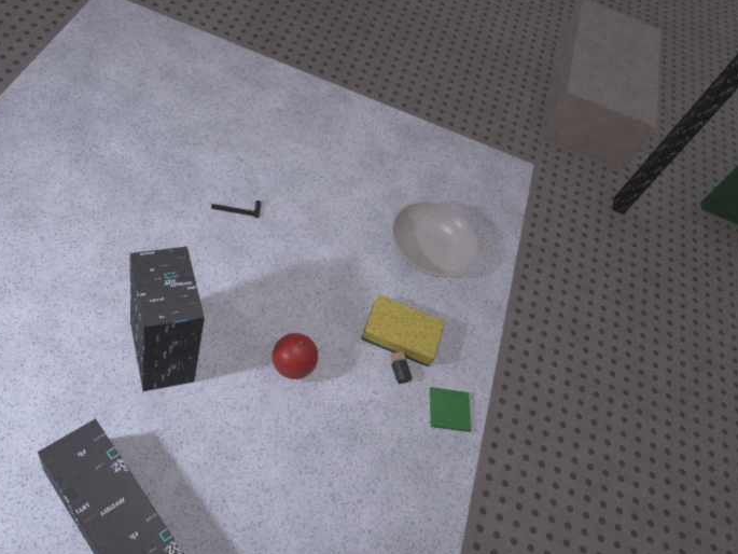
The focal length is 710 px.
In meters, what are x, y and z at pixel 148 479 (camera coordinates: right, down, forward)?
(-0.254, 0.233, 0.817)

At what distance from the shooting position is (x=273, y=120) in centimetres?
117.7

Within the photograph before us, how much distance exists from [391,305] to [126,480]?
42.4 cm

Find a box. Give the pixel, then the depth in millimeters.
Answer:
(165, 317), 749 millimeters

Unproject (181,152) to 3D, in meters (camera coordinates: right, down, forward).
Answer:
(-0.289, -0.192, 1.088)

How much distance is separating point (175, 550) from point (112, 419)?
0.20 m

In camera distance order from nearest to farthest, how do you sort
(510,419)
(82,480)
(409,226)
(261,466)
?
(82,480), (261,466), (409,226), (510,419)

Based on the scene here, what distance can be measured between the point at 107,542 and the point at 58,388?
0.720 ft

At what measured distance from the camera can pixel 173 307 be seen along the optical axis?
0.76 metres

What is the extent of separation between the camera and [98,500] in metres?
0.73

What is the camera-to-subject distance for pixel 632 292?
2307 millimetres

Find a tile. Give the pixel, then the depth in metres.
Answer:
(449, 410), 0.964 metres

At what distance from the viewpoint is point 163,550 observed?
2.356 feet

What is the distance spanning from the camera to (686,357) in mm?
2219

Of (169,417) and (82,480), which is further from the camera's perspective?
(169,417)

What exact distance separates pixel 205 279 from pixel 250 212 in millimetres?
133

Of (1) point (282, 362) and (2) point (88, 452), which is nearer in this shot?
(2) point (88, 452)

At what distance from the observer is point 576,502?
1.85 meters

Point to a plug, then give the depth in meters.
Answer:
[401, 368], 0.966 meters

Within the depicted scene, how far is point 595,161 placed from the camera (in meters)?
2.62
